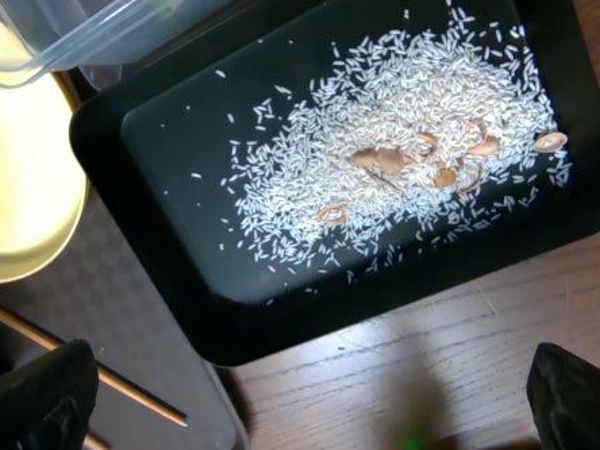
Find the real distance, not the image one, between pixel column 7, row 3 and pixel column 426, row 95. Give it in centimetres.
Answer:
22.4 cm.
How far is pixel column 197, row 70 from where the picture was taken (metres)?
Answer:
0.270 m.
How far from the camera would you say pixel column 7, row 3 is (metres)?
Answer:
0.214 m.
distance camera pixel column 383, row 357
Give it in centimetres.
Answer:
32.0 cm.
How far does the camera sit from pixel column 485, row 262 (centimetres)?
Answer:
26.5 cm.
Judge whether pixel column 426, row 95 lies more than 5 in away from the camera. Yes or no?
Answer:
Yes.
